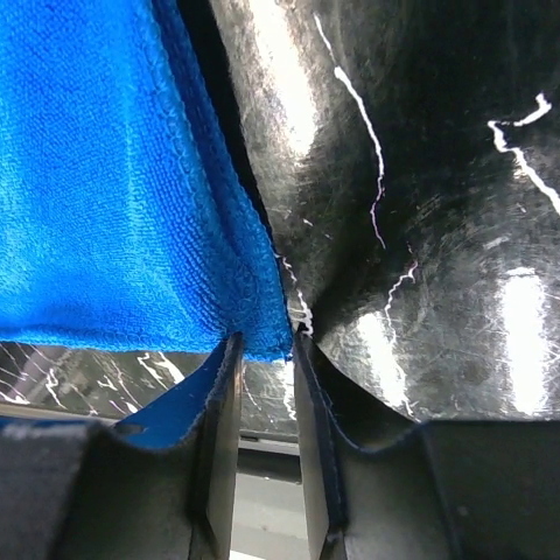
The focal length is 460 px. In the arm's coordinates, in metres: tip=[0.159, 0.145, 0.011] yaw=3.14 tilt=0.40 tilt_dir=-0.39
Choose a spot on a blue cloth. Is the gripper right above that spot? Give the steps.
Blue cloth: pixel (75, 210)
Spot straight below the gripper: (267, 344)
Offset right in the image ~ -0.058 m
Offset up in the image ~ 0.042 m
Image right, in the arm's axes = (cos(yaw), sin(yaw)) = (cos(3.14), sin(3.14)) = (-1.000, 0.002)
Image up, in the arm's axes = (-sin(yaw), cos(yaw)) = (-0.002, -1.000)
Move = offset right * image right + offset up * image up = -0.058 * (-1.000, 0.002) + 0.042 * (-0.002, -1.000) = (0.058, -0.042) m
New position = tip + move = (0.159, 0.145) + (0.058, -0.042) = (0.217, 0.103) m
Length of the move = sqrt(0.058**2 + (-0.042)**2) = 0.072 m
Lined up (within 0.02 m)? 0.072 >= 0.02, so no
